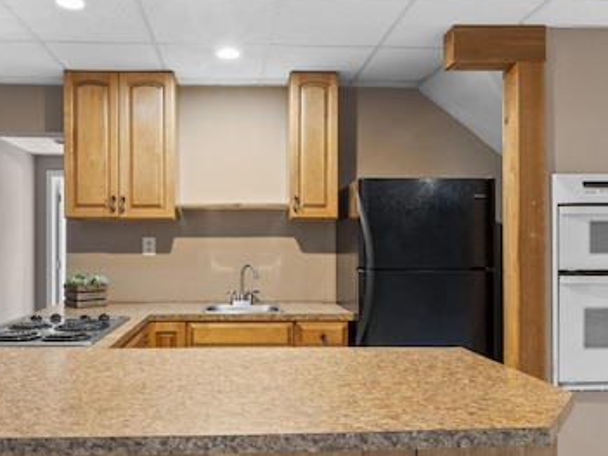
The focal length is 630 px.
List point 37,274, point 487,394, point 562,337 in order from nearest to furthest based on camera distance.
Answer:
point 487,394 → point 562,337 → point 37,274

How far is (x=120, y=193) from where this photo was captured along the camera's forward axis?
12.3 ft

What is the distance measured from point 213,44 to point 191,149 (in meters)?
1.04

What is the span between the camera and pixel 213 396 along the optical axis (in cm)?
133

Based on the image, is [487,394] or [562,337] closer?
[487,394]

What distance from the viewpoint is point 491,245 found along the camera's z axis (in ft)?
11.2

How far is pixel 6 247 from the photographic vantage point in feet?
18.8

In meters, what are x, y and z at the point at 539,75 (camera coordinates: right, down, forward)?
(1.13, -0.74, 3.15)

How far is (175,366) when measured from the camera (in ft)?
5.59

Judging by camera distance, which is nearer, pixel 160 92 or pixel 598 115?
pixel 598 115

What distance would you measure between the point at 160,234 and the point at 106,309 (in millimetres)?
692

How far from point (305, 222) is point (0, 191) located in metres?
3.09

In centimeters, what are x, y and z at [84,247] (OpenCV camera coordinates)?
(-148, 13, 411)

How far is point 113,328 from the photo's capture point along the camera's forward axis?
9.24ft

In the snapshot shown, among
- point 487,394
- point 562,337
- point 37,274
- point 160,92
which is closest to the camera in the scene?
point 487,394

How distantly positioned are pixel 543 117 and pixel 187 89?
2.22m

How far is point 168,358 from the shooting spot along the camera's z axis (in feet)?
6.06

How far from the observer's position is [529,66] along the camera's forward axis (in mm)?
3154

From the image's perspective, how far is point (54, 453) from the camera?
1.01m

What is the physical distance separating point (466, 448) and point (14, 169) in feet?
19.2

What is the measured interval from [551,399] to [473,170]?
10.2 feet

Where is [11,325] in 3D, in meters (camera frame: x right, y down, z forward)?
(-1.34, 0.44, 2.77)

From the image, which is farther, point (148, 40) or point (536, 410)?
point (148, 40)
